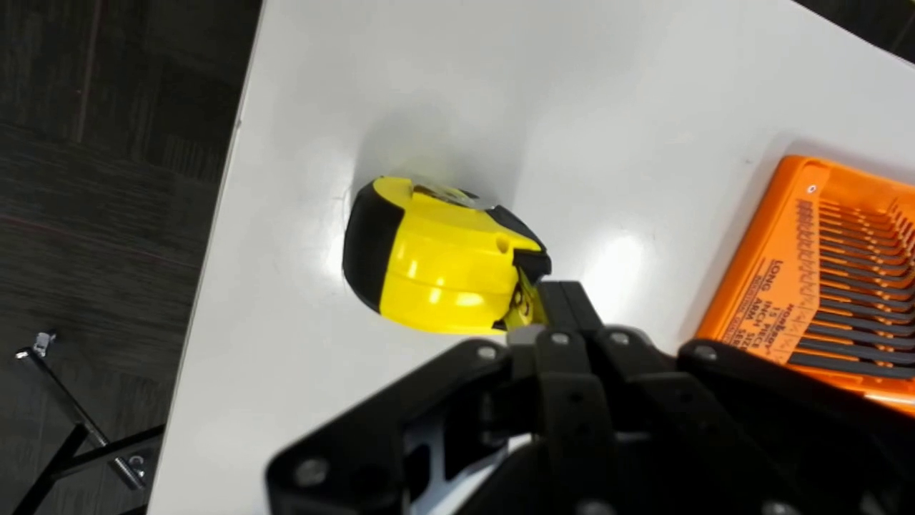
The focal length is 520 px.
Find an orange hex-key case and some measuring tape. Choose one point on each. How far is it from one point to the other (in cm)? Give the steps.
Orange hex-key case: pixel (779, 286), depth ≈ 30.2 cm
Measuring tape: pixel (447, 265), depth ≈ 19.9 cm
Gap across the image ≈ 18.9 cm
Depth gap = 30.2 − 19.9 = 10.3 cm
Total distance = √(gap across the image² + depth gap²) = √(18.9² + 10.3²) = 21.5 cm
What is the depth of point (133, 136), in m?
1.219
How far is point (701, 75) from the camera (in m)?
0.259
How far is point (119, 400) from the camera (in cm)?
149.9
